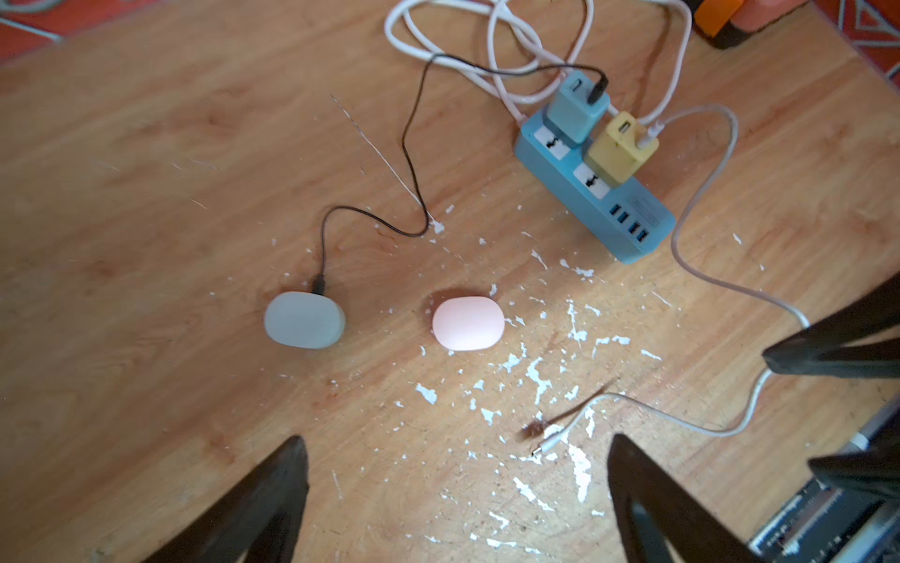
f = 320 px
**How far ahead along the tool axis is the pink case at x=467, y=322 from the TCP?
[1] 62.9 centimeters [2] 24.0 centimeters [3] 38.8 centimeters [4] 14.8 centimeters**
[4] 14.8 centimeters

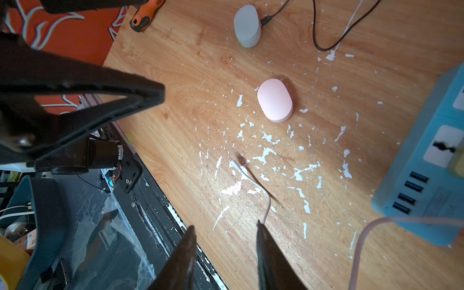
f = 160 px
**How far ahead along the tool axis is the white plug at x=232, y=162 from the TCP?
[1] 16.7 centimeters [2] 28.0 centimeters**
[1] 16.7 centimeters

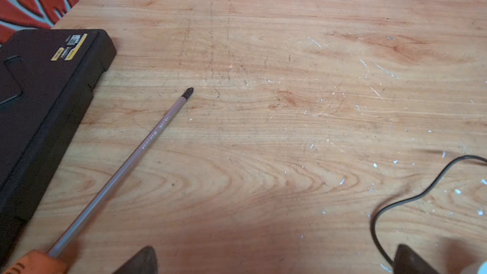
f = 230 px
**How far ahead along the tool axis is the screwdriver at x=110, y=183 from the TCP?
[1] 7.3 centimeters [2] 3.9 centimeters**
[1] 7.3 centimeters

